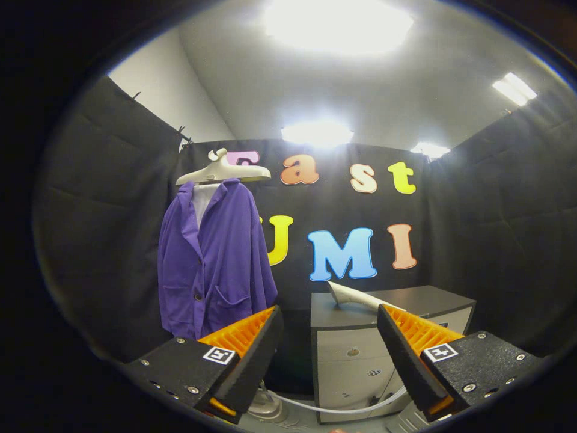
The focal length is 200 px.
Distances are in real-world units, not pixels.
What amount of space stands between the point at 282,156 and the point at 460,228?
1187 mm

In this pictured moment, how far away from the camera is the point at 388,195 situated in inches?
41.81

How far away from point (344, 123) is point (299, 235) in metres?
2.482

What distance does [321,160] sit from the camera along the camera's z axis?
1180mm

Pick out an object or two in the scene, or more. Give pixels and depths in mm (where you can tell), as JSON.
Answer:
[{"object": "floor", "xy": [311, 423]}, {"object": "grey cabinet", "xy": [353, 369], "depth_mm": 367}]

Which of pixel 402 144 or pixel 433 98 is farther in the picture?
pixel 402 144

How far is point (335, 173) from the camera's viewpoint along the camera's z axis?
1139 mm

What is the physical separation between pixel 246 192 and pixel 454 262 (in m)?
1.106

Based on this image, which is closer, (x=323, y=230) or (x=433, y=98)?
(x=323, y=230)

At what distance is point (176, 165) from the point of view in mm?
1205

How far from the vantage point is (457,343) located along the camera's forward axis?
44 millimetres

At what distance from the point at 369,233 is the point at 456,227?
526 millimetres

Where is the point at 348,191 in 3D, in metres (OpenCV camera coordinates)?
(0.340, -0.168, 1.091)

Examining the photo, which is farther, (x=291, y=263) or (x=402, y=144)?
(x=402, y=144)

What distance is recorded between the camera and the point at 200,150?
1270 millimetres

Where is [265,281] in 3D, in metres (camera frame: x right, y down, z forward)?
(-0.071, 0.206, 0.524)

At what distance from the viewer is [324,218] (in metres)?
1.051

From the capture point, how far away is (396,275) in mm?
907
